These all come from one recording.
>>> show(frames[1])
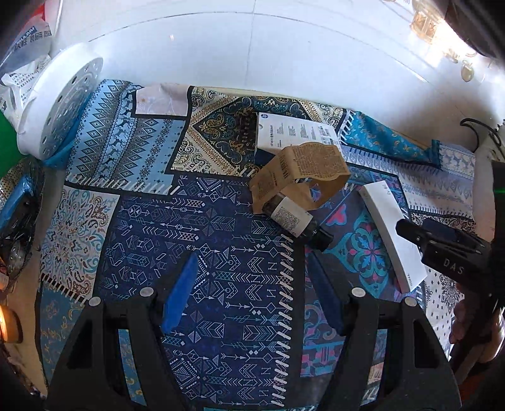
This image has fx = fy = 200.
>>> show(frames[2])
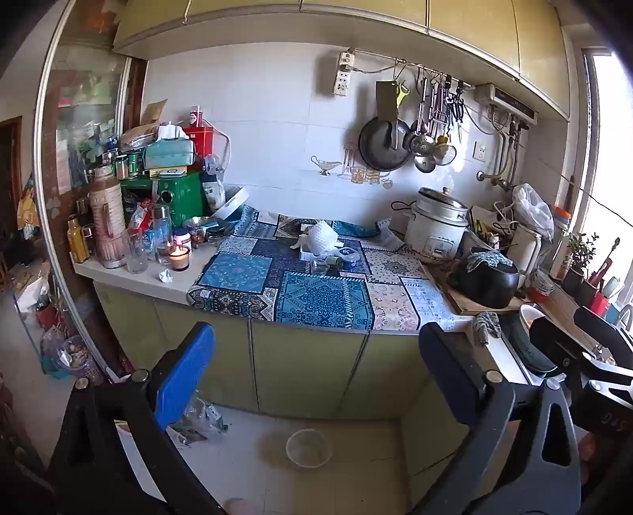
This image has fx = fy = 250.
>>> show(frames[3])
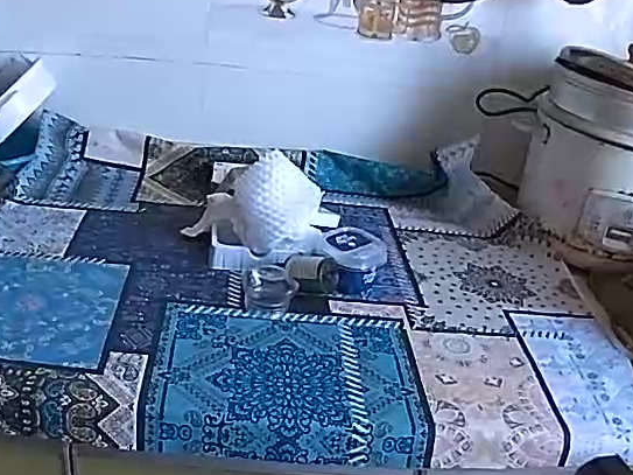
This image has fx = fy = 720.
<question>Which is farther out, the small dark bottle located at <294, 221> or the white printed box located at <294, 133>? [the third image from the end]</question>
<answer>The white printed box, it's more distant.</answer>
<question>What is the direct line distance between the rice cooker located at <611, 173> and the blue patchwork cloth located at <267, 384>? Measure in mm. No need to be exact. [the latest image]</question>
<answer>Estimated: 500 mm.</answer>
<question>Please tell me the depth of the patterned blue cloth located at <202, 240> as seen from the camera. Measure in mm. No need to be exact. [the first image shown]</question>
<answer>Maybe 196 mm.</answer>
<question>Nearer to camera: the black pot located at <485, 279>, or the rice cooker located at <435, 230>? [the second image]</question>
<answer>That's the black pot.</answer>
